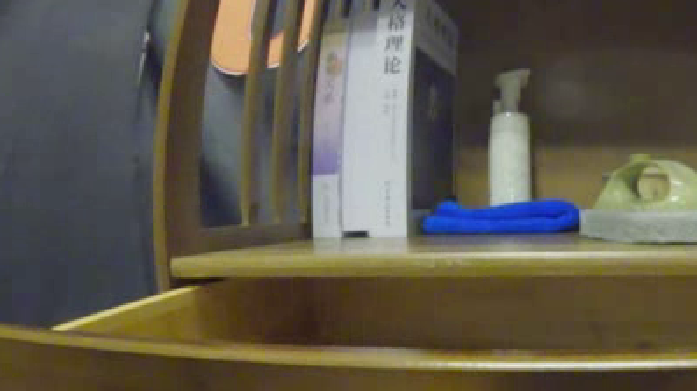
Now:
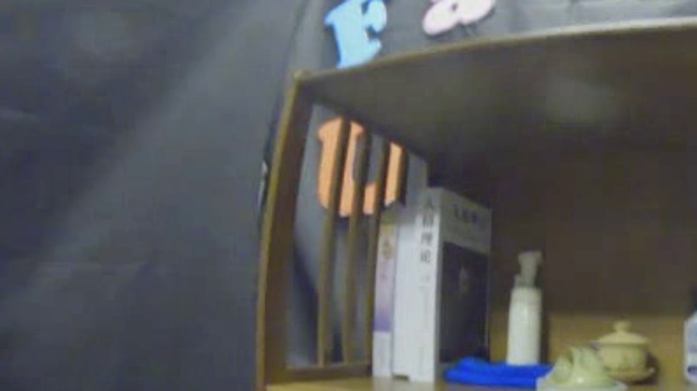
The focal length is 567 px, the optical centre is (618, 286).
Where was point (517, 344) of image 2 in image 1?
[502, 183]
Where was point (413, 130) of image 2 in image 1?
out of view
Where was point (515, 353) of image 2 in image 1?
[501, 193]
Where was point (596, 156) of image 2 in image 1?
out of view
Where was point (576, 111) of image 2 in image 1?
out of view
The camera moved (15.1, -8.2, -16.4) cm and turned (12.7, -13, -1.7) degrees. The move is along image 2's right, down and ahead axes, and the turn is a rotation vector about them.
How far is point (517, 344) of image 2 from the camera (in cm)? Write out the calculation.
Same point in image 1: (502, 183)
Lens distortion: too large to triangulate
Estimated depth ≈ 76.3 cm
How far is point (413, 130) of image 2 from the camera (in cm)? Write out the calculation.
Same point in image 1: out of view, so can't triangulate
Estimated depth ≈ 72.9 cm
